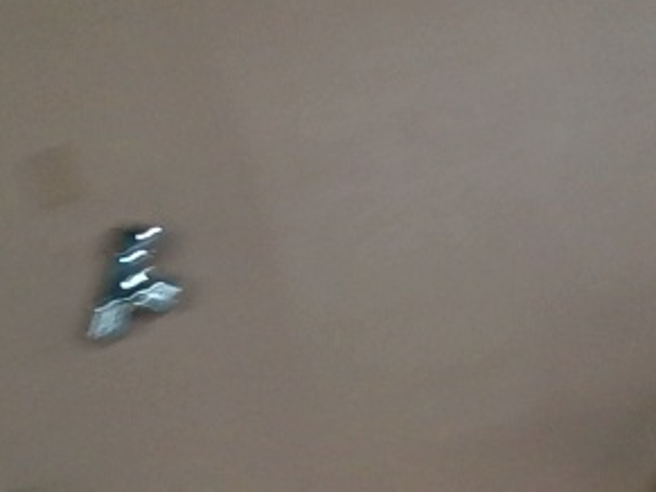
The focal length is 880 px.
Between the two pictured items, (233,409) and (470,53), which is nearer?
(233,409)

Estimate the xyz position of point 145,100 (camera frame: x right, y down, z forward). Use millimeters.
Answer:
(-96, -76, 483)

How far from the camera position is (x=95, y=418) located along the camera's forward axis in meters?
0.459

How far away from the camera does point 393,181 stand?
50.6cm

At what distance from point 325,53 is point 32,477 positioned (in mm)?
278

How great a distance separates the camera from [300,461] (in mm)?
478

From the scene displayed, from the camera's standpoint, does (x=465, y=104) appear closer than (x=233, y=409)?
No

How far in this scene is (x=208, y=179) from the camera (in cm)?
48.6

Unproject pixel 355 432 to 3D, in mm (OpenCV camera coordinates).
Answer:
(15, 105, 486)

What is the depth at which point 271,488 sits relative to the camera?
0.473 meters

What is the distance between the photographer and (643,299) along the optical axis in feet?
1.741

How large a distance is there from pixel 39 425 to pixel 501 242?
0.902ft

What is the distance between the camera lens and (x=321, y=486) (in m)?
0.479

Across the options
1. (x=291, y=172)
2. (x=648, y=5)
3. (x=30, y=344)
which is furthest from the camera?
(x=648, y=5)

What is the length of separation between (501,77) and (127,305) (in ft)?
0.836

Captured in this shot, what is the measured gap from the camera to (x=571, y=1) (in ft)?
1.778

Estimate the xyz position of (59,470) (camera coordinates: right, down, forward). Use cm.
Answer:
(-13.8, 11.6, 45.3)

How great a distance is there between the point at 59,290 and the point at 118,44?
0.439 ft

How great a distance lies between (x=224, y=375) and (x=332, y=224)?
103 mm

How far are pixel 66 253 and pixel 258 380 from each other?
0.392ft

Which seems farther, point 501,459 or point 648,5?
point 648,5

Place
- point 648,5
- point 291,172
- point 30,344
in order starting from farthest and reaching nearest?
point 648,5 → point 291,172 → point 30,344

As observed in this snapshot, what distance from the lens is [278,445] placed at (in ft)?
1.563
